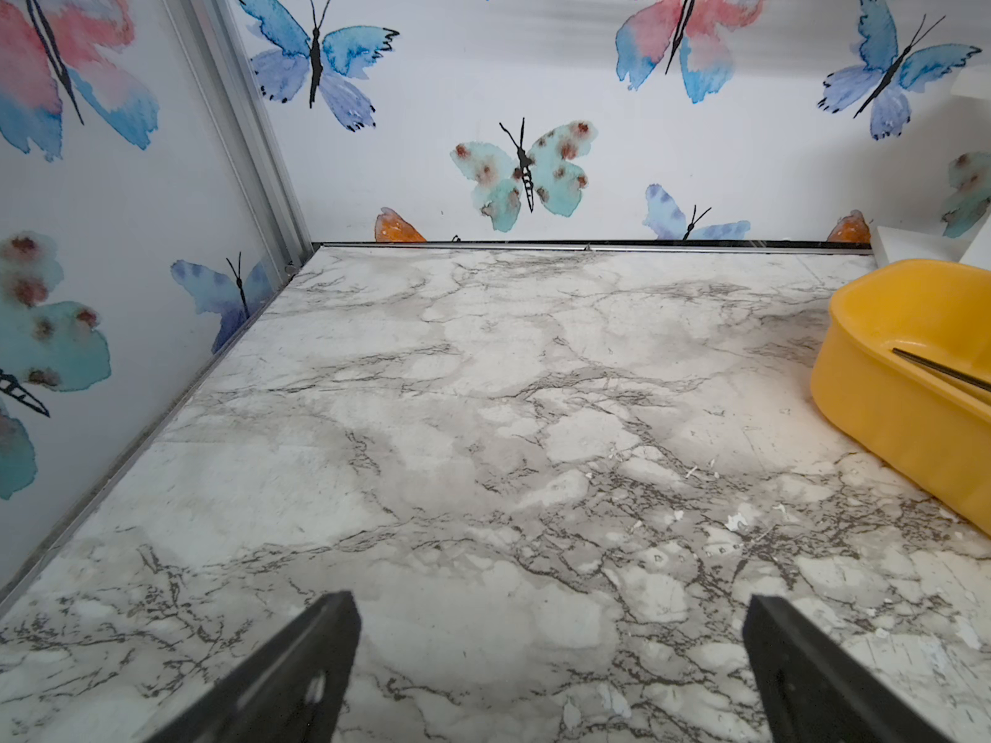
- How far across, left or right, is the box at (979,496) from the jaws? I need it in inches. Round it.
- About 8 in right, I think.
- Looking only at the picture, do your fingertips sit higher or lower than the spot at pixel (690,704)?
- In the picture, the fingertips appear higher than the spot at pixel (690,704).
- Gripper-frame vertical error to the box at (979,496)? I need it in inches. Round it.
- The gripper should go 2 in down.
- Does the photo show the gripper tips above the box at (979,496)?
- No.
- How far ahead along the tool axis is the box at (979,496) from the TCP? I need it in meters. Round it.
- About 0.10 m along the axis.
